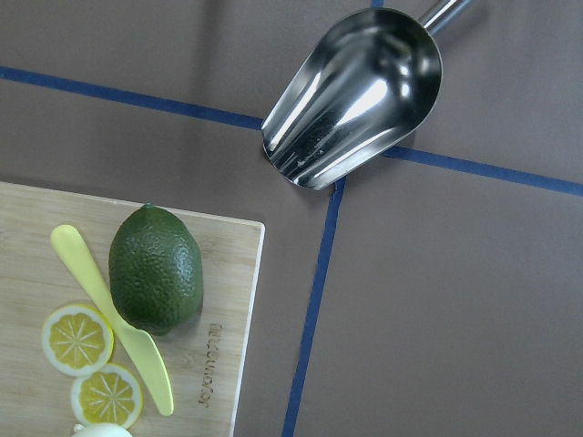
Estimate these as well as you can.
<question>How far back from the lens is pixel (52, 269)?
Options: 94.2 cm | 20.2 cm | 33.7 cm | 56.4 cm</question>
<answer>33.7 cm</answer>
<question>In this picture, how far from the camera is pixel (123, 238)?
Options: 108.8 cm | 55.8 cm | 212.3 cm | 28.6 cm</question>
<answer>28.6 cm</answer>
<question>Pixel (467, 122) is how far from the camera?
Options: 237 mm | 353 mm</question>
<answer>353 mm</answer>
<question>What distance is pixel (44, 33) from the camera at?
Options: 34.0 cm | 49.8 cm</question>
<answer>34.0 cm</answer>
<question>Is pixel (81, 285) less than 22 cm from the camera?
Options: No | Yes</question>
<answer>No</answer>
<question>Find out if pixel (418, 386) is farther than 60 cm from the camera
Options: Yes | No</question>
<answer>No</answer>
